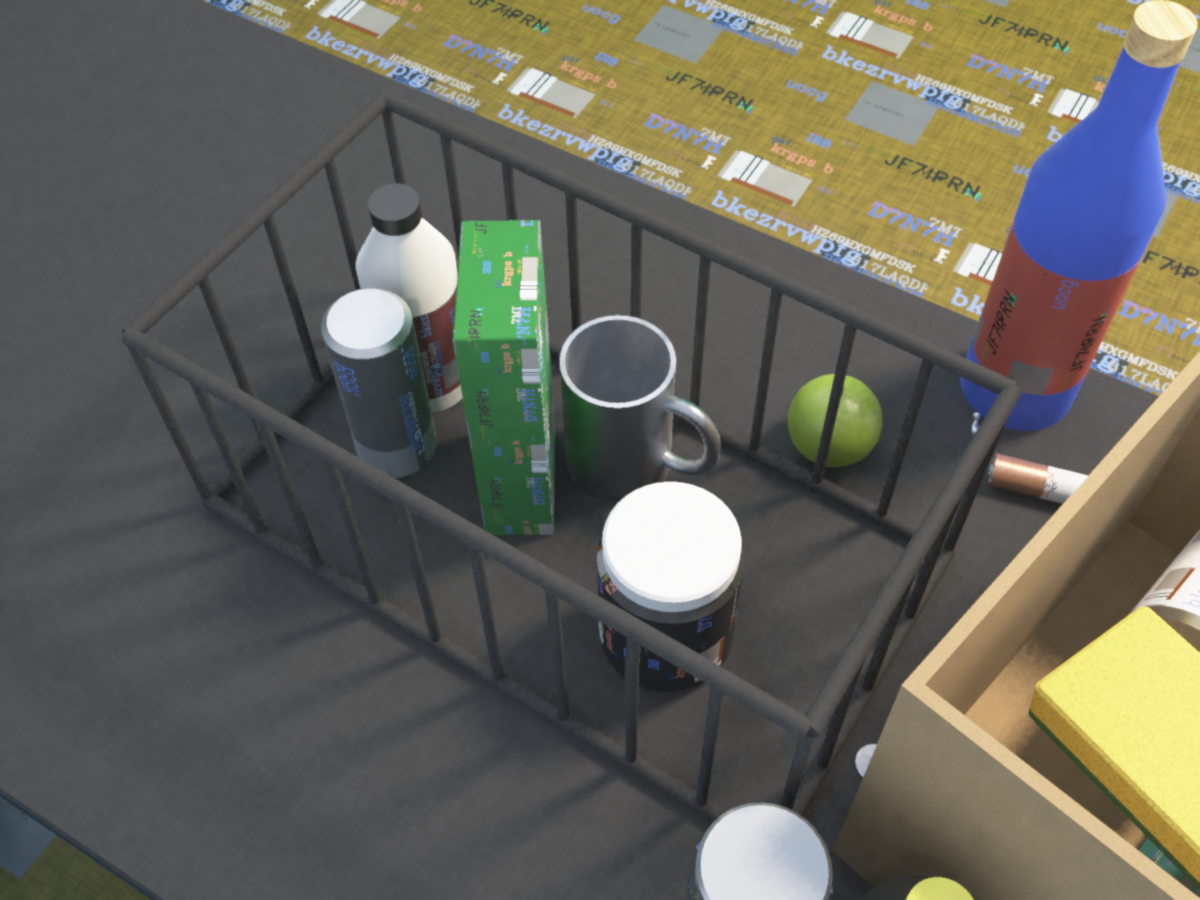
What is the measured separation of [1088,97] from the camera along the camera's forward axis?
2.064m

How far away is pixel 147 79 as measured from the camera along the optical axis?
109.8cm

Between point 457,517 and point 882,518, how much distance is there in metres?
0.312

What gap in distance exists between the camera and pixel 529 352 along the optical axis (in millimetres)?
695

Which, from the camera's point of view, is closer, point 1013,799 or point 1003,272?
point 1013,799

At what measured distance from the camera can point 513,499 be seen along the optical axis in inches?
32.06

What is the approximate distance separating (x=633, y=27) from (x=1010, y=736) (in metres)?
1.652

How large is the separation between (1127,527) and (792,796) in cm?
32.9

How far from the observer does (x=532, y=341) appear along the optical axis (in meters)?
0.687

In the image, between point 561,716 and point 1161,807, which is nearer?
point 1161,807

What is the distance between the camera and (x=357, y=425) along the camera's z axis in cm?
83.0

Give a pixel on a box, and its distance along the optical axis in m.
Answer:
(506, 373), 0.710 m

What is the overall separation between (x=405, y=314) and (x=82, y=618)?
0.277 metres

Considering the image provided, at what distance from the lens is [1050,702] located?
0.626m

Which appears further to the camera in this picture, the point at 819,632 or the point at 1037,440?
the point at 1037,440

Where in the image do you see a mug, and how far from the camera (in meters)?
[630, 431], 0.798 meters

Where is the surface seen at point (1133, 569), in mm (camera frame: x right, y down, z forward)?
(330, 74, 827)

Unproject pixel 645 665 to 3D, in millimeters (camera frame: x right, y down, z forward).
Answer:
(26, 122, 757)

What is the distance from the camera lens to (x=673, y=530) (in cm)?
71.8
